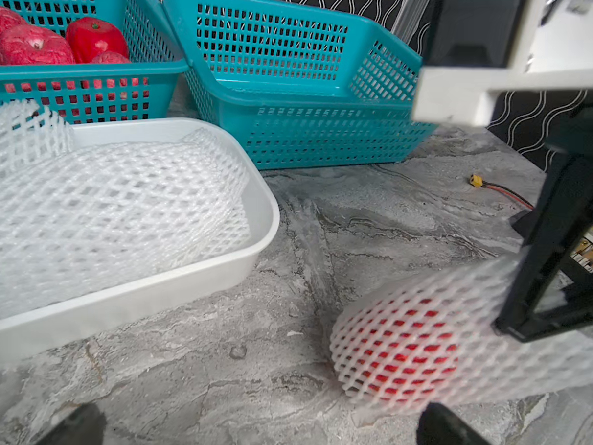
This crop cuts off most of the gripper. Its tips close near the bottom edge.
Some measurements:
Please find the distance between the apple near <401, 357> and the gripper's fingertips.
Options: 7 cm | 12 cm
Answer:
12 cm
If you want to line up with the white tub near <85, 320>, is it a left or a right move?
Options: right | left
Answer:
left
With 19 cm more along my pointing direction, would I still be short of the white tub near <85, 320>?
Options: No | Yes
Answer:
No
